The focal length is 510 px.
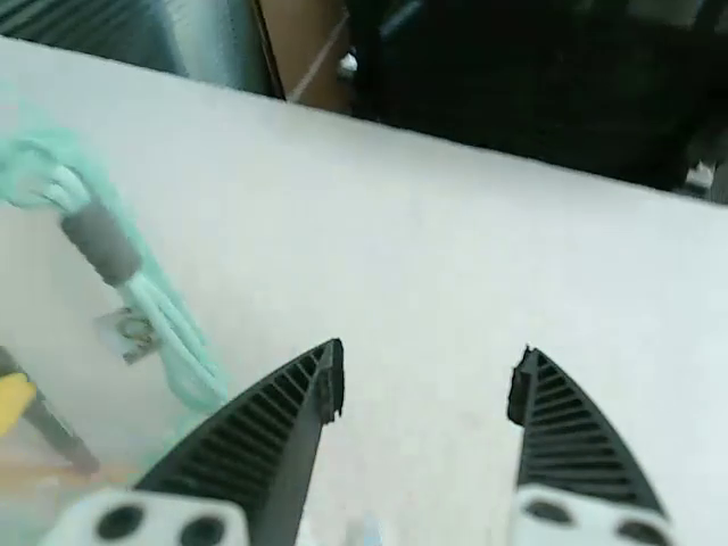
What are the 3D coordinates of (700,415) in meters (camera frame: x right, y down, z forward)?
(0.211, 0.093, 0.334)

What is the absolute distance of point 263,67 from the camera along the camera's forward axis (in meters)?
1.225

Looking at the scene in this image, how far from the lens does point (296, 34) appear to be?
118.8 cm

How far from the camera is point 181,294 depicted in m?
0.387

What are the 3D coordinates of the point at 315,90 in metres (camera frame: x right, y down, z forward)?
(-0.154, -0.474, 1.331)

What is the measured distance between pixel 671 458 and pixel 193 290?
344 millimetres

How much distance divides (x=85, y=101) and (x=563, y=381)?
566mm

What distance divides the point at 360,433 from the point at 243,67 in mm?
1091

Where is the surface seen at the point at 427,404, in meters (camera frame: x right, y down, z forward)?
(0.034, 0.086, 0.337)

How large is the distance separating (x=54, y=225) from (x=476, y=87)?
454 millimetres

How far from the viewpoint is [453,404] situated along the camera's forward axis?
0.337 m

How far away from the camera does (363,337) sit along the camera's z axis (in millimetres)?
366

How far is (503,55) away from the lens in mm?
550

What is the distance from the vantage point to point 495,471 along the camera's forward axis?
1.024 ft

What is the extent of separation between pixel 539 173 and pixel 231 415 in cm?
42.8

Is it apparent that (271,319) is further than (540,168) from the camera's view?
No

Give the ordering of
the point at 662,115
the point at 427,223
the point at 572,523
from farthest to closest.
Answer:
the point at 662,115
the point at 427,223
the point at 572,523

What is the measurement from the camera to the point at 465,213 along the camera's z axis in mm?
439

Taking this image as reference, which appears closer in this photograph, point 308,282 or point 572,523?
point 572,523

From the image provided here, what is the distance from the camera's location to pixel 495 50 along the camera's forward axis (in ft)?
1.804

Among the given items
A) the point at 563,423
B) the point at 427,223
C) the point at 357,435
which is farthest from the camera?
the point at 427,223

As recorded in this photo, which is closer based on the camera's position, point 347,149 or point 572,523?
point 572,523

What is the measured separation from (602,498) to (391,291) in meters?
0.312
